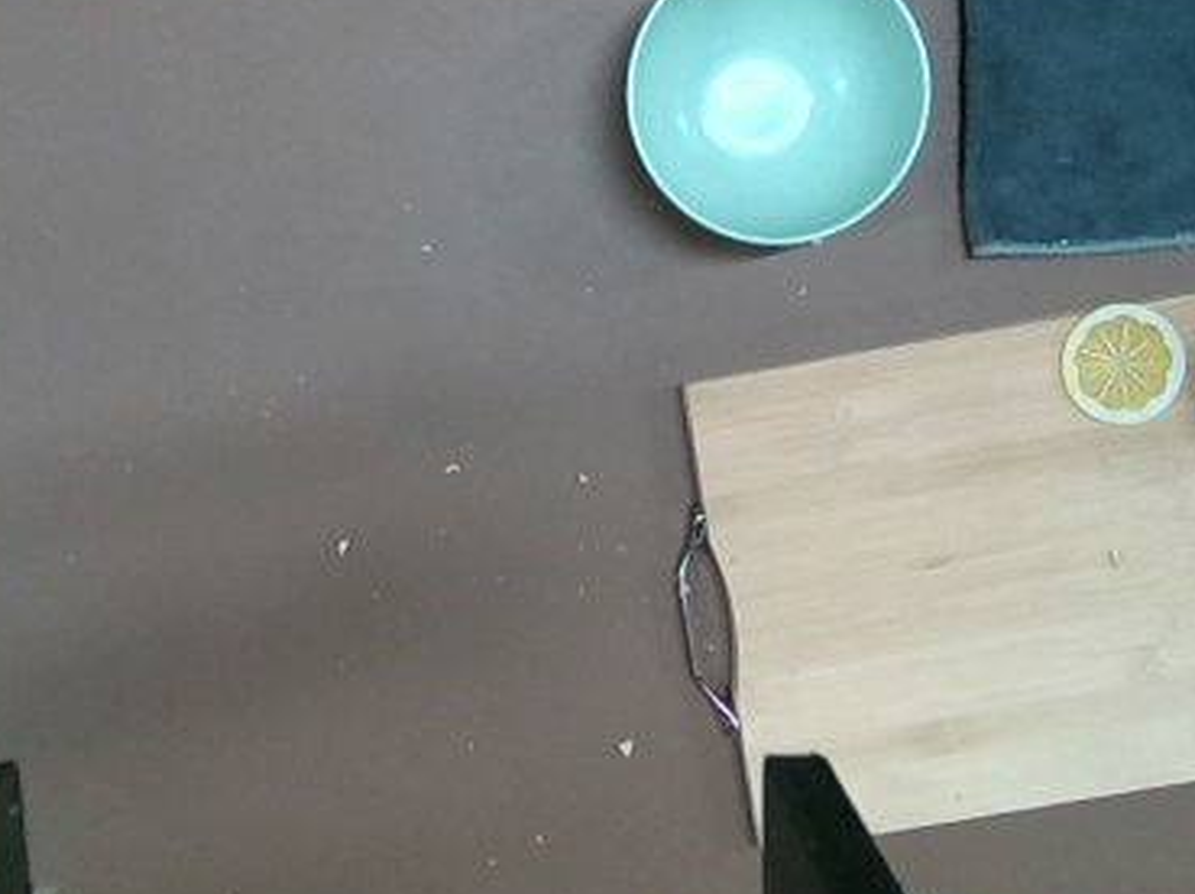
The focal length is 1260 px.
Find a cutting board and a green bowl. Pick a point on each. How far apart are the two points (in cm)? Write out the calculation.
Cutting board: at (973, 574), depth ≈ 60.0 cm
Green bowl: at (778, 92), depth ≈ 58.5 cm
Gap in the image plane ≈ 24.9 cm
Depth gap = 60.0 - 58.5 = 1.5 cm
Total distance = √(gap in the image plane² + depth gap²) = √(24.9² + 1.5²) = 24.9 cm
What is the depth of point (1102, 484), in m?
0.60
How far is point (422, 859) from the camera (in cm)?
62.6
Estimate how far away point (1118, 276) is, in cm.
60.0
